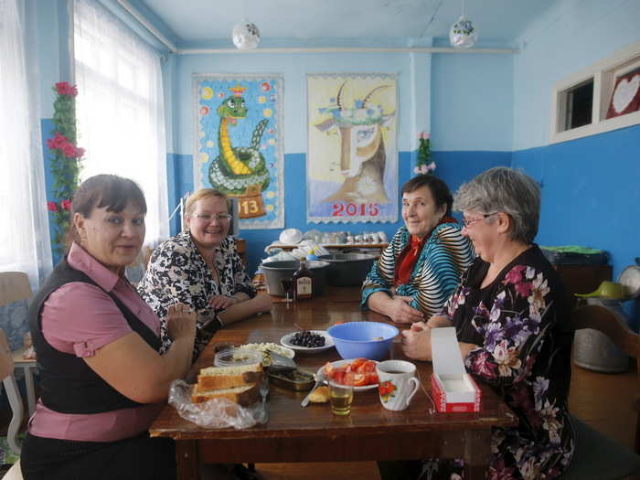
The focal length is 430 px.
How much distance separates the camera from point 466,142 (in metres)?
5.84

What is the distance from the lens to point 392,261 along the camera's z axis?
2191 millimetres

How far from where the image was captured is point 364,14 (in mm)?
4902

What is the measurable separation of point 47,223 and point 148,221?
1991mm

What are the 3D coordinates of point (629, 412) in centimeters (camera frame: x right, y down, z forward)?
(190, 106, 265)

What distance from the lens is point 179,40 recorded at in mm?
5668

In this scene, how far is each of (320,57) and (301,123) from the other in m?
0.91

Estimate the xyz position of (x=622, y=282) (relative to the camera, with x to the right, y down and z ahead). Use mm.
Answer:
(2440, 347, 3475)

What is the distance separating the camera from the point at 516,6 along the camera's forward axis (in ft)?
15.4

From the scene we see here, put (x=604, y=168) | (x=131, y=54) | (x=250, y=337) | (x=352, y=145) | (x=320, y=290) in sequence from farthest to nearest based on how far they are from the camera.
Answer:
(x=352, y=145)
(x=131, y=54)
(x=604, y=168)
(x=320, y=290)
(x=250, y=337)

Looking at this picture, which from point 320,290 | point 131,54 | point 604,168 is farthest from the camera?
point 131,54

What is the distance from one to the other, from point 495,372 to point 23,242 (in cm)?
317

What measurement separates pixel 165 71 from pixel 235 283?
14.7ft

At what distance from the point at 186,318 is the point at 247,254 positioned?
4.59 metres

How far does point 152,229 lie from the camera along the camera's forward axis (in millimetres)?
5195

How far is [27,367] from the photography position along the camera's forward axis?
7.96ft

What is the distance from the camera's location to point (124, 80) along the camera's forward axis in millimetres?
4688

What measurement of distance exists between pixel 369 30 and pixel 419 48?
2.27 ft

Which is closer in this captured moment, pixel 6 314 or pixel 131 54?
pixel 6 314

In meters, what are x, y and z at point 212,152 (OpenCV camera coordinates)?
(-1.45, -1.19, 5.81)

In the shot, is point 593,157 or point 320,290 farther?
point 593,157

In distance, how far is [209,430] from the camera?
3.02ft

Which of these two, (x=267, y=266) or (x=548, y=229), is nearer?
(x=267, y=266)
